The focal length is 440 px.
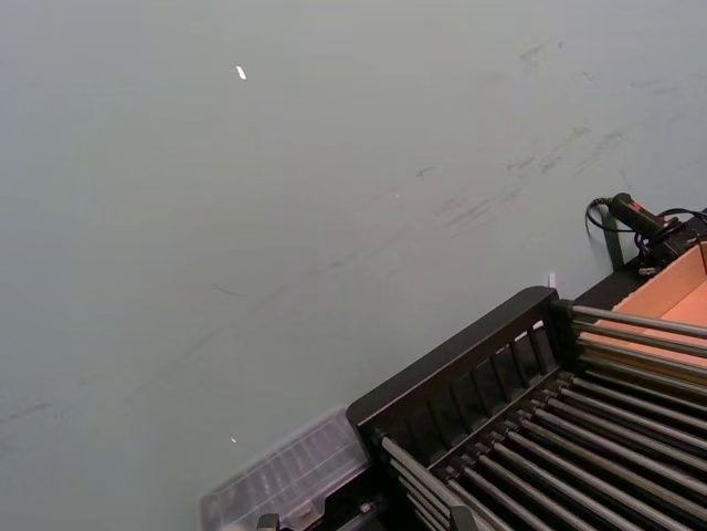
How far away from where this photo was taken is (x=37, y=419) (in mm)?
360

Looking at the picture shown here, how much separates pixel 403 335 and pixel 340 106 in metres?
0.236

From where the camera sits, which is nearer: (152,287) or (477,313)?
(152,287)

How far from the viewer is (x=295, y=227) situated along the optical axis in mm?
402

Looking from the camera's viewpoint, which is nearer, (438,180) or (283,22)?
(283,22)

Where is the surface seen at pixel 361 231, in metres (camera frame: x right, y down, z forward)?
(0.004, -0.033, 0.426)

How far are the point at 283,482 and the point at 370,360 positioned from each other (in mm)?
141

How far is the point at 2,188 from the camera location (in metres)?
0.324

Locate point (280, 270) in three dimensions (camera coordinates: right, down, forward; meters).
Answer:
(-0.071, 0.004, 0.404)

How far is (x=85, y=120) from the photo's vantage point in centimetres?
33.2

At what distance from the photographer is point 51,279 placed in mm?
345

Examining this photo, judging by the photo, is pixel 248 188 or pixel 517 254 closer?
pixel 248 188

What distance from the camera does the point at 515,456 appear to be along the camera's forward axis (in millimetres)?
344

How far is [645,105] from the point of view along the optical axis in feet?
1.784

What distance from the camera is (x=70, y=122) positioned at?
1.082ft

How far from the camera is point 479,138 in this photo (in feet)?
1.510

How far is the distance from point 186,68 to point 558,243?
0.439 metres

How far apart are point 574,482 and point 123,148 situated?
41.9cm

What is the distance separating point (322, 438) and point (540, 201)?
1.162 feet

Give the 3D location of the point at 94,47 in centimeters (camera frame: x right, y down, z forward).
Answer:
(-19.7, -16.4, 32.5)

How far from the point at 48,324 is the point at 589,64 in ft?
1.981
